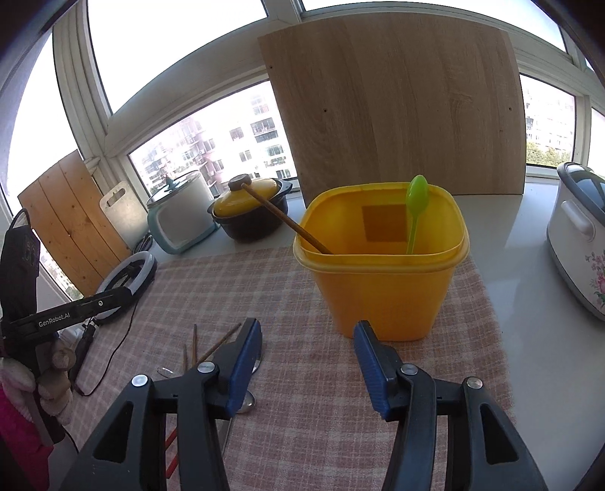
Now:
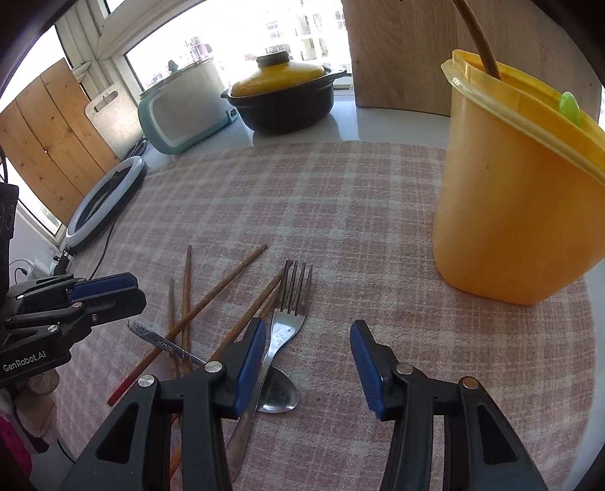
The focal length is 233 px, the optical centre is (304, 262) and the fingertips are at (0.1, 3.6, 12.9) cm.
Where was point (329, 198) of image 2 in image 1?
[277, 291]
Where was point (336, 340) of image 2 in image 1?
[277, 372]
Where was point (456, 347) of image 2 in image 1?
[349, 372]
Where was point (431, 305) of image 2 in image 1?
[332, 349]
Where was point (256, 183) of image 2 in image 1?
[234, 283]
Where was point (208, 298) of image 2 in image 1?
[208, 354]
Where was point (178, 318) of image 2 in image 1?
[190, 367]
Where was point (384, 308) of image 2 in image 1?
[303, 353]
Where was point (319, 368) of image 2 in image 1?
[267, 387]
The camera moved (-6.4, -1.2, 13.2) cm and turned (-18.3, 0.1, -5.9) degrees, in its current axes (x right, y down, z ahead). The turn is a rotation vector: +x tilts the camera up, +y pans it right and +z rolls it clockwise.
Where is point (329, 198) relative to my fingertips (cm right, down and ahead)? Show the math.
Match in image 1: (277, 291)
Lens distortion: small
Without the rotation = (277, 291) rotated by (18.3, -0.1, 5.9) degrees = (277, 213)
Disparity in x = 277 − 329 = -52 px
Pixels from centre = 277 − 304 = -27 px
Depth = (focal length × move right − pixels from centre × move ahead) ÷ disparity = (233 × (-6.4) − (-27) × 13.2) ÷ (-52) = (-1491.2 − (-356.4)) ÷ (-52) = -1134.8 ÷ (-52) = 21.8 cm
Right of the camera ≈ 2.4 cm
Down from the camera ≈ -6.1 cm
From the fingertips = (right, down, depth) − fingertips = (2.4, -6.1, 21.8) − (0.1, 3.6, 12.9) = (2.3, -9.7, 8.9) cm
Would closing now pinch that exact spot? no
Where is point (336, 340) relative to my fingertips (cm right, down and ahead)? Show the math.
Match in image 1: (277, 372)
Lens distortion: too large to triangulate
Depth ≈ 15.0 cm
Right of the camera ≈ 2.2 cm
Down from the camera ≈ 5.3 cm
From the fingertips = (right, down, depth) − fingertips = (2.2, 5.3, 15.0) − (0.1, 3.6, 12.9) = (2.1, 1.7, 2.1) cm
Would closing now pinch that exact spot? no
